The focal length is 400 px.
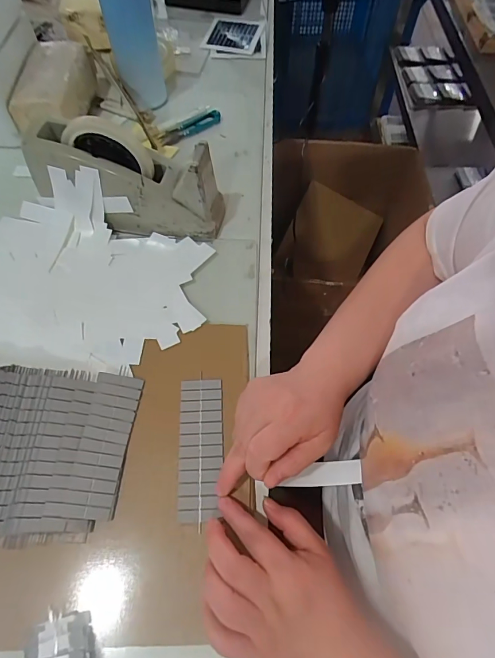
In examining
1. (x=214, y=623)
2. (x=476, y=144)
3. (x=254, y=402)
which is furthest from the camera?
(x=476, y=144)

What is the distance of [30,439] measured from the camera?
334mm

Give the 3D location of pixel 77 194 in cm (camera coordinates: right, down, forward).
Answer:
(-19.4, -15.4, 45.2)

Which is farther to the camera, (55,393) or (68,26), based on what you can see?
(68,26)

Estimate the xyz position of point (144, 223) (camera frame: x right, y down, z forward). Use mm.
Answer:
(-124, -127, 475)

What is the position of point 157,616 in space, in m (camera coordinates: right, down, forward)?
(-0.069, 0.221, 0.306)

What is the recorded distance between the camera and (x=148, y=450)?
36.0cm

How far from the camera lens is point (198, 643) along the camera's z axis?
0.299m

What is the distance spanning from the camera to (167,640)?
301mm

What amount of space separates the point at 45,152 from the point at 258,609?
0.470 metres

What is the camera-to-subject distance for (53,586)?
0.311 m

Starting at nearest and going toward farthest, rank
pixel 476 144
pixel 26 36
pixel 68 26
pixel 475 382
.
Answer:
pixel 475 382 < pixel 26 36 < pixel 68 26 < pixel 476 144

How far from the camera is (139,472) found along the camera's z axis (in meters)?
0.350

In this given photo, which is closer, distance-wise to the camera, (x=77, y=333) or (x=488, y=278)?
(x=488, y=278)

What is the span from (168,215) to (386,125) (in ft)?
4.554

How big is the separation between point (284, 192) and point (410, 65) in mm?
653

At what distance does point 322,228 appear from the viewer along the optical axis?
1.125 m

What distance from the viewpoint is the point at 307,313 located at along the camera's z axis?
0.841 m

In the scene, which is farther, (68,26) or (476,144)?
(476,144)

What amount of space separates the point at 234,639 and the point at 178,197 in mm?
410

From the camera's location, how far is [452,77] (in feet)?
4.034

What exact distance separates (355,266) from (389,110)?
0.790 metres

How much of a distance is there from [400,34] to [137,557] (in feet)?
5.439
